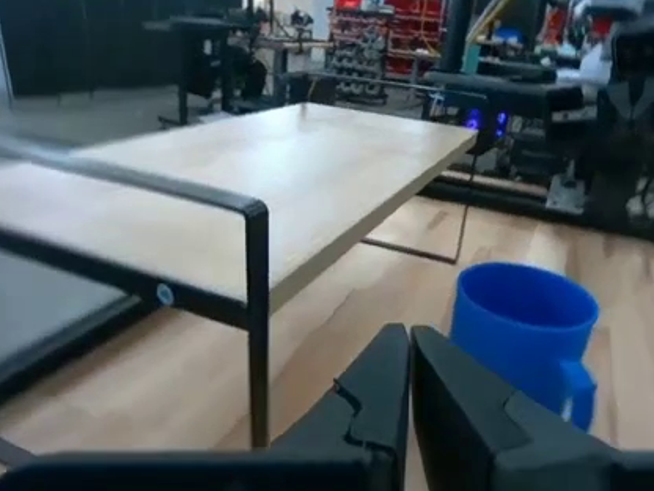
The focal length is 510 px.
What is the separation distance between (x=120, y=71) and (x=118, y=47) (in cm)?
16.9

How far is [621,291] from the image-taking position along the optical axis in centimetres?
46.4

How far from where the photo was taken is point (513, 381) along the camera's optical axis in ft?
0.934

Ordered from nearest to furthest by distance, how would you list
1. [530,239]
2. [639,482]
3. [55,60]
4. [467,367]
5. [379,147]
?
[639,482], [467,367], [379,147], [530,239], [55,60]

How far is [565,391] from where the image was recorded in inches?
10.45

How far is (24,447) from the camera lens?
10.31 inches

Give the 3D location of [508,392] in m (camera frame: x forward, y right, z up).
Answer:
(0.071, 0.026, -0.021)

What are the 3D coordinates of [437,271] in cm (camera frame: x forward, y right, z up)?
(47.5, 10.5, -2.5)

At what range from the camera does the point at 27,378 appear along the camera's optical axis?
0.340 m

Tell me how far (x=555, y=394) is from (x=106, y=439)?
24.2 centimetres

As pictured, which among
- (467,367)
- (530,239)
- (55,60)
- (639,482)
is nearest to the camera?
(639,482)

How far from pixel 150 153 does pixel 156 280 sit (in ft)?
0.594

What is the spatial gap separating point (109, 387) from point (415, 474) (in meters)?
0.178

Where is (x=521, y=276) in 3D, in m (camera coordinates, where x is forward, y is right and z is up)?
(0.346, 0.136, -0.021)

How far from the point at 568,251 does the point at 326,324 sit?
33.2cm

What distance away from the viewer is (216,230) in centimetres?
23.2

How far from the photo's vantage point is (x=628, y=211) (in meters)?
0.673

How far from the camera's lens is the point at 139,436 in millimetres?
266

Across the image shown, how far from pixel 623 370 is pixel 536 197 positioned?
0.456m

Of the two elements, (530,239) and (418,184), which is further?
(530,239)

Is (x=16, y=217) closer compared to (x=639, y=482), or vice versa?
(x=639, y=482)

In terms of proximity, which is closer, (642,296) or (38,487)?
(38,487)

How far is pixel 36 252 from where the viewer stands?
21.6 centimetres
